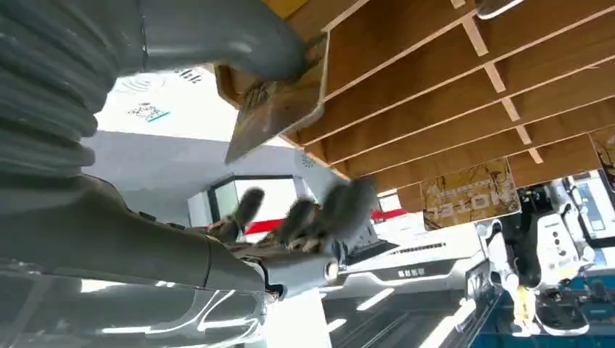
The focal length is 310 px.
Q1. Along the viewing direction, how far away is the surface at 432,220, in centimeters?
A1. around 20.1 cm

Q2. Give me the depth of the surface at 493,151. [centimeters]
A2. around 18.6 cm

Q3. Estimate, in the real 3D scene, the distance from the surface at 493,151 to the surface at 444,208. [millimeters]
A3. around 44 mm

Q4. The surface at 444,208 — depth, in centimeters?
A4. around 19.9 cm

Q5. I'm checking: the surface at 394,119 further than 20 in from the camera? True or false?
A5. false

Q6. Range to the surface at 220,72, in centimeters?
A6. around 15.6 cm

